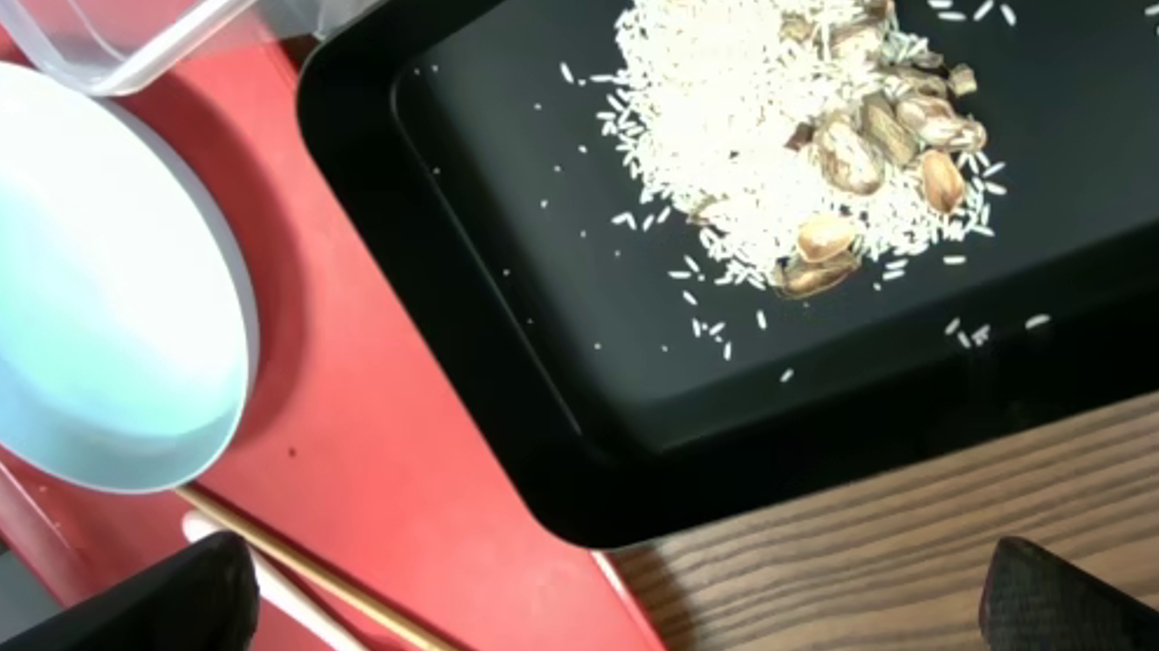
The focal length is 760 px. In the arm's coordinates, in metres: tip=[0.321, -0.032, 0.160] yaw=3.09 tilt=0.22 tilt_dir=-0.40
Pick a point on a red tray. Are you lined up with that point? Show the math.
Red tray: at (357, 467)
Spot straight below the gripper: (726, 228)
Offset right in the image ≈ -0.151 m
Offset up in the image ≈ -0.118 m
Image right, in the arm's axes = (cos(yaw), sin(yaw)) = (cos(3.09), sin(3.09)) = (-0.999, 0.052)
Image up, in the arm's axes = (-sin(yaw), cos(yaw)) = (-0.052, -0.999)
Move = offset right × image right + offset up × image up = -0.151 × (-0.999, 0.052) + (-0.118) × (-0.052, -0.999) = (0.157, 0.110) m
Target = tip + move = (0.321, -0.032) + (0.157, 0.110) = (0.478, 0.078) m
Distance to move = √(0.157² + 0.110²) = 0.192 m
Lined up (within 0.02 m)? 0.192 ≥ 0.02, so no
